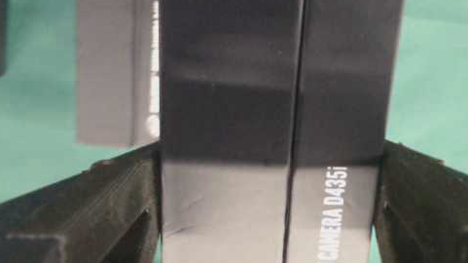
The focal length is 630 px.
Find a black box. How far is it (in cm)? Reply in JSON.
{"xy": [284, 89], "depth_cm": 13.4}
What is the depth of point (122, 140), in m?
0.358
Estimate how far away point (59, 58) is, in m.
0.421
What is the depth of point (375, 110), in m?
0.137
